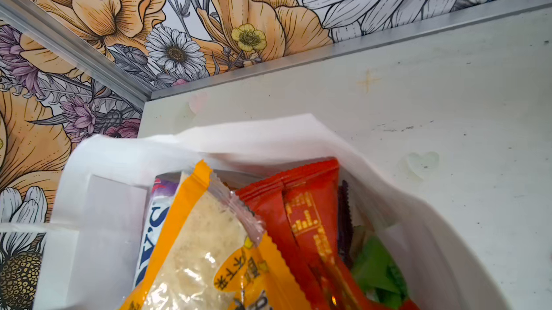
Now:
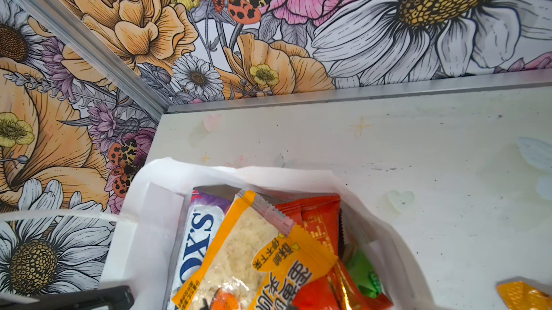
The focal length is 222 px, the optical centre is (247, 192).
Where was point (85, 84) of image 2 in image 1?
[53, 76]
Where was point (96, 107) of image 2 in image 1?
[69, 102]
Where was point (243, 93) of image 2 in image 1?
[229, 65]
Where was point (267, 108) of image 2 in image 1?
[257, 78]
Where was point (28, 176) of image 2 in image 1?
[3, 185]
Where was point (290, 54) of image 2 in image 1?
[275, 5]
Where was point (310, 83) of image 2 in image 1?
[302, 41]
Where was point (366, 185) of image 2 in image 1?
[378, 151]
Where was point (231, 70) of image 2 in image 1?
[210, 38]
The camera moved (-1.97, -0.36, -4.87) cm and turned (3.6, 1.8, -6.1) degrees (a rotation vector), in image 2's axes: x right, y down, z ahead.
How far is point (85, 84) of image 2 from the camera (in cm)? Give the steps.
Match in image 1: (53, 76)
Lens distortion: small, but non-square pixels can throw off triangulation
Depth ~ 51.0 cm
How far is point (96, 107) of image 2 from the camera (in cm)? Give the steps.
Match in image 1: (69, 102)
Lens distortion: small
Corrected for the turn = (69, 102) rotated by (-3.6, -1.8, 6.1) degrees = (72, 97)
Shift in x = 72 - 96 = -24 px
Pixels from centre = 72 - 247 = -175 px
Depth = (focal length * move right - pixels from centre * move ahead) / shift = (222 * (-1.97) - (-175) * (-4.87)) / (-24) = (-437.34 - 852.25) / (-24) = -1289.59 / (-24) = 53.7 cm
